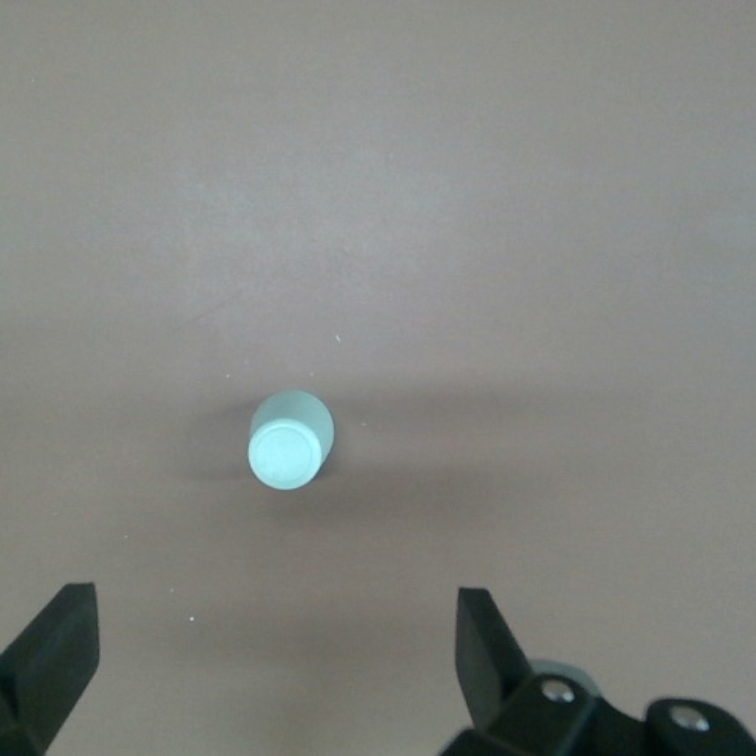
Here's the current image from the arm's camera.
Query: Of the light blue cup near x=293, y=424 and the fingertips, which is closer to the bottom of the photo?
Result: the fingertips
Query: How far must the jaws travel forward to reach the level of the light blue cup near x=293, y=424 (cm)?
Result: 30.4
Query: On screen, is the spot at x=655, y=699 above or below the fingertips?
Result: below
